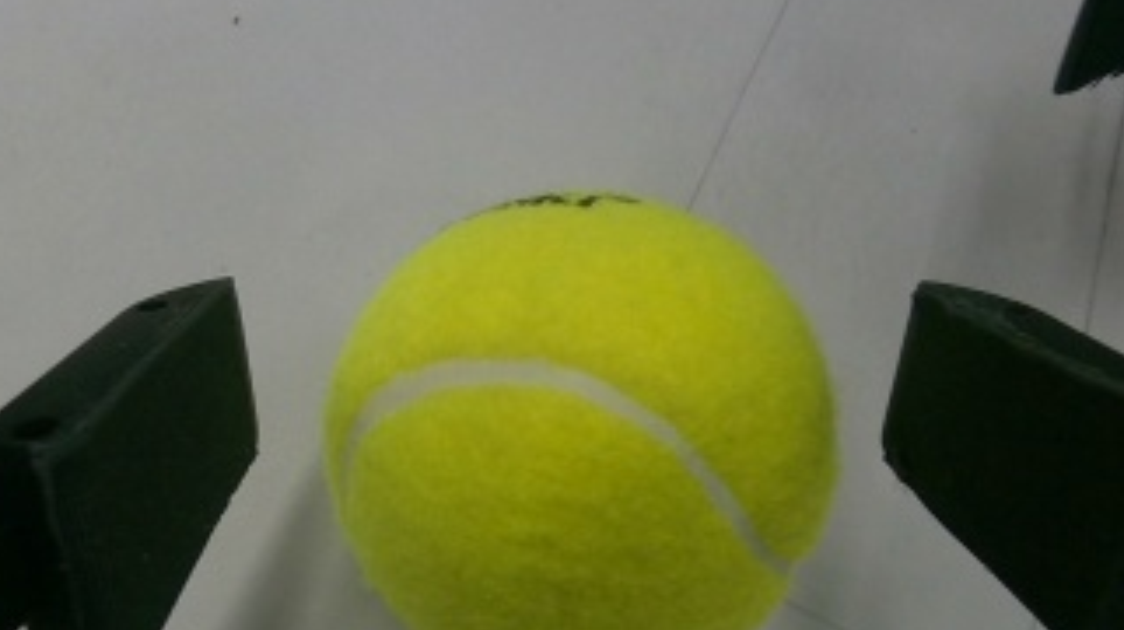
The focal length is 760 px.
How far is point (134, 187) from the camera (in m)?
0.146
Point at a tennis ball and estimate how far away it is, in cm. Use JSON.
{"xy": [579, 435], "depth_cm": 7.4}
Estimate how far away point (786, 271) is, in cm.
16.6
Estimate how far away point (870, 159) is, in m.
0.182
